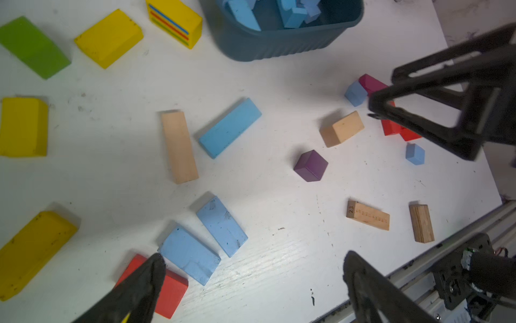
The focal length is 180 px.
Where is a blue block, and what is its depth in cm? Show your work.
Position in the image: (246, 113)
Edges: (205, 149), (255, 105)
Apparent size = √((255 - 205)² + (149 - 105)²) = 67 px
Real size ≈ 8.6 cm
Depth = focal length · real size / apparent size = 180 · 8.6 / 67 = 23.1 cm
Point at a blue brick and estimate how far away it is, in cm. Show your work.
Position in the image: (181, 248)
Edges: (167, 237), (213, 271)
Apparent size = √((213 - 167)² + (271 - 237)²) = 57 px
Real size ≈ 5.9 cm
Depth = focal length · real size / apparent size = 180 · 5.9 / 57 = 18.6 cm
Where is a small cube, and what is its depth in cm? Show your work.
Position in the image: (310, 166)
Edges: (302, 177), (321, 156)
Apparent size = √((321 - 302)² + (177 - 156)²) = 28 px
Real size ≈ 3.7 cm
Depth = focal length · real size / apparent size = 180 · 3.7 / 28 = 23.8 cm
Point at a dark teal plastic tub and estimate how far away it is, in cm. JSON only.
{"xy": [246, 45], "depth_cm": 21.7}
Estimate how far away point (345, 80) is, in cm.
33.2
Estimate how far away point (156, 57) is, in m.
0.223
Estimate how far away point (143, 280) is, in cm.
7.8
